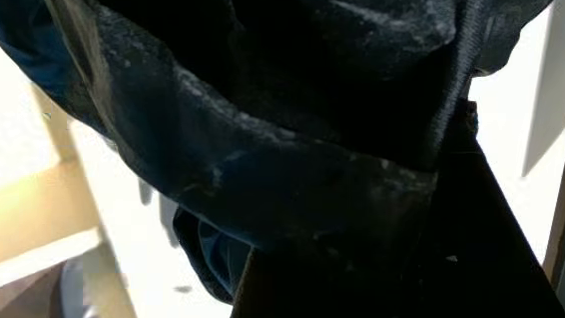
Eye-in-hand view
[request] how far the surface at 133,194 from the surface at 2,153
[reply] Roughly 14.0 centimetres
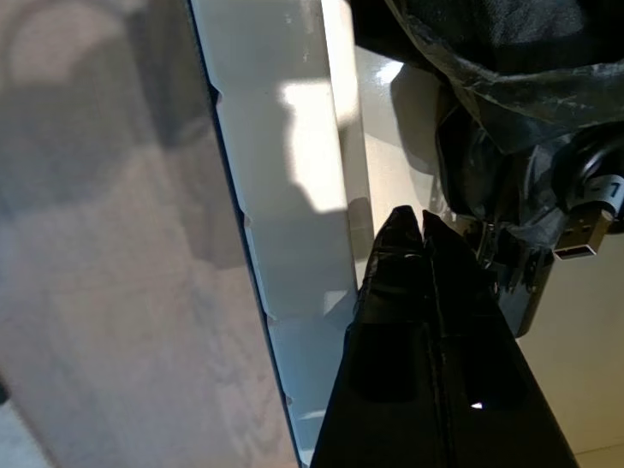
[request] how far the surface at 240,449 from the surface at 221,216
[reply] Roughly 32.0 centimetres
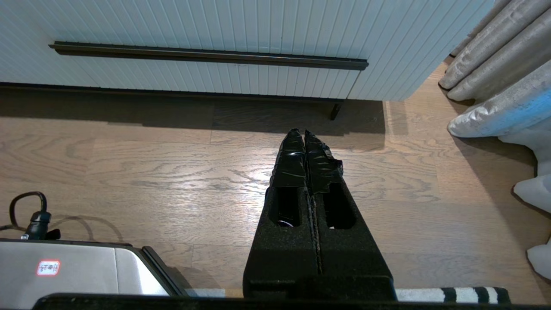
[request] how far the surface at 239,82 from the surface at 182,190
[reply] Roughly 31.3 centimetres
